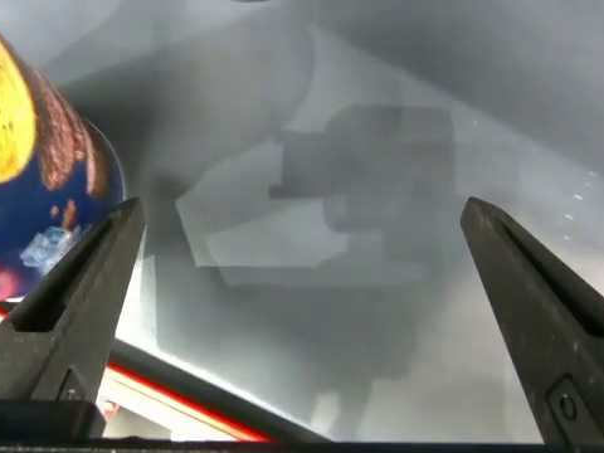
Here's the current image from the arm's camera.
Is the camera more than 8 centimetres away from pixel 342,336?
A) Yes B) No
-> A
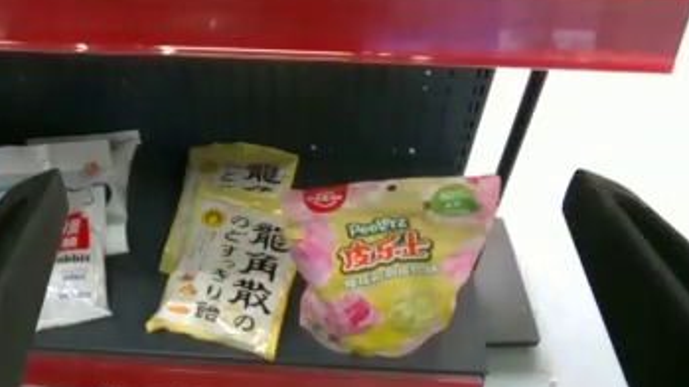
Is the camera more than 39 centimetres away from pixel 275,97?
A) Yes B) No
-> A
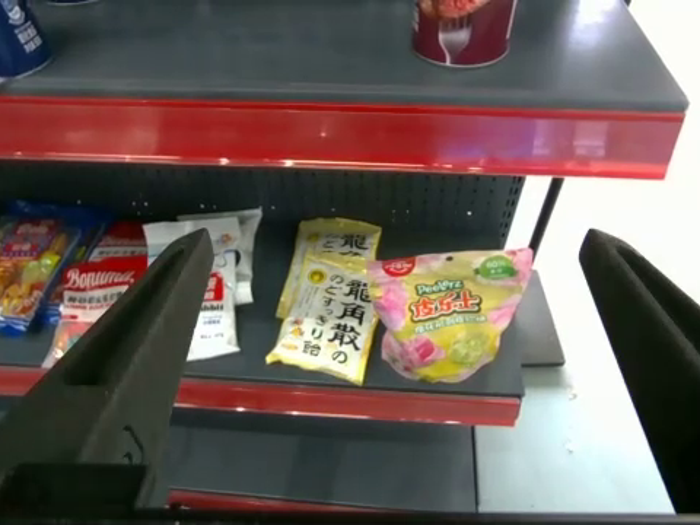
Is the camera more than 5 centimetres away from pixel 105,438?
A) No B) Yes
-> B
